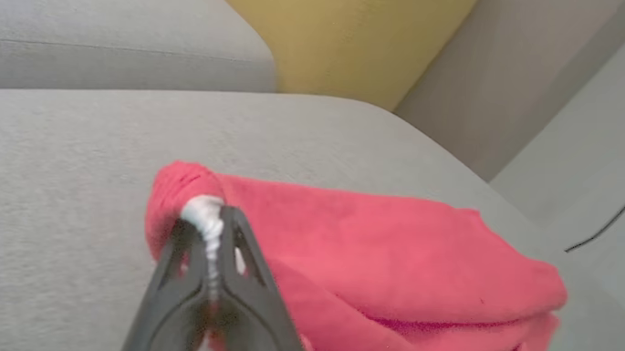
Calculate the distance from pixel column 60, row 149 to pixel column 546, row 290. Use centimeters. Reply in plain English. The Euclidean distance from pixel column 60, row 149 to pixel column 546, row 290 measures 30.2 centimeters.
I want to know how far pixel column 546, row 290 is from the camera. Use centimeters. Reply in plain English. In this image, the depth of pixel column 546, row 290 is roughly 29.5 centimeters.
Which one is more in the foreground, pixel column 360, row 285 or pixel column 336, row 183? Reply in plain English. Comparing pixel column 360, row 285 and pixel column 336, row 183, the smaller distance from the camera belongs to pixel column 360, row 285.
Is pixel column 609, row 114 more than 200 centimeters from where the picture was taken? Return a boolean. False
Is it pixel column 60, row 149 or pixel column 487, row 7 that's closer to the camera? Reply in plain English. Of pixel column 487, row 7 and pixel column 60, row 149, the one nearer the lens is pixel column 60, row 149.
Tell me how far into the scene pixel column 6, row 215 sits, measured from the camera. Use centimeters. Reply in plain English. Looking through the camera, pixel column 6, row 215 is about 18.9 centimeters away.
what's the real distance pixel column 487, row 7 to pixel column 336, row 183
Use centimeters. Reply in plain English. The real-world distance between pixel column 487, row 7 and pixel column 336, row 183 is approximately 66.0 centimeters.
